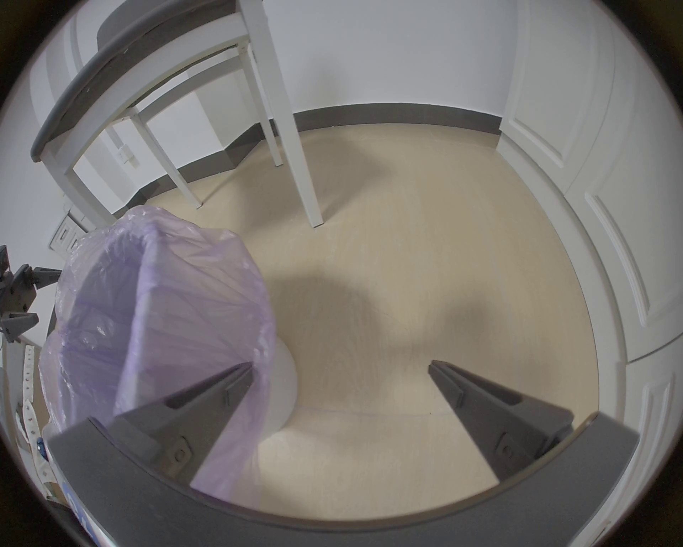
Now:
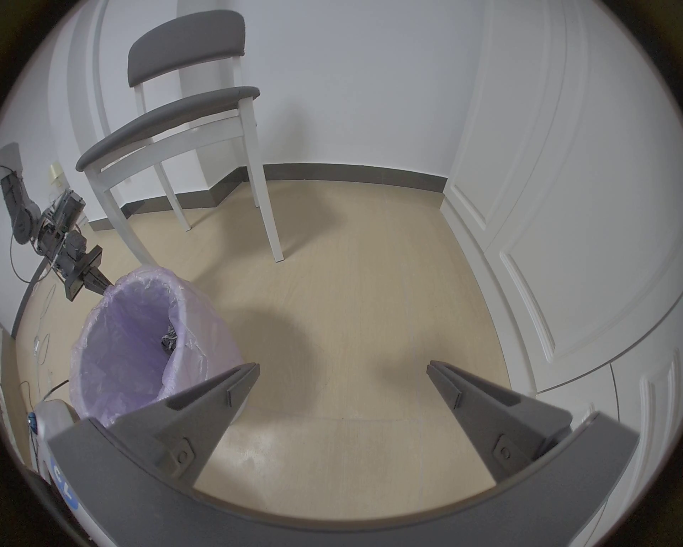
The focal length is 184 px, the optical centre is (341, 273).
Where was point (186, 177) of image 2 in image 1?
[192, 142]
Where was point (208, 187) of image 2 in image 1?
[223, 147]
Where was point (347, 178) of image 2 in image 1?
[383, 120]
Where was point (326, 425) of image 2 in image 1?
[408, 424]
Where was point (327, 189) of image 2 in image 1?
[362, 132]
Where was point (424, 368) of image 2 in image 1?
[521, 338]
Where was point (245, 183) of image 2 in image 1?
[262, 142]
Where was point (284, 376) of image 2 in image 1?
[347, 361]
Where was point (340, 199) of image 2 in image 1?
[380, 140]
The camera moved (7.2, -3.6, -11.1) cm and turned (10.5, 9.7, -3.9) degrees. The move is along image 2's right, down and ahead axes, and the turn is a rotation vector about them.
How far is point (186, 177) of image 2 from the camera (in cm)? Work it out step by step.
Match in image 1: (192, 142)
Lens distortion: too large to triangulate
Depth by eye ≈ 62.2 cm
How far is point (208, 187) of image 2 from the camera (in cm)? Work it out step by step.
Match in image 1: (223, 147)
Lens distortion: too large to triangulate
Depth by eye ≈ 67.3 cm
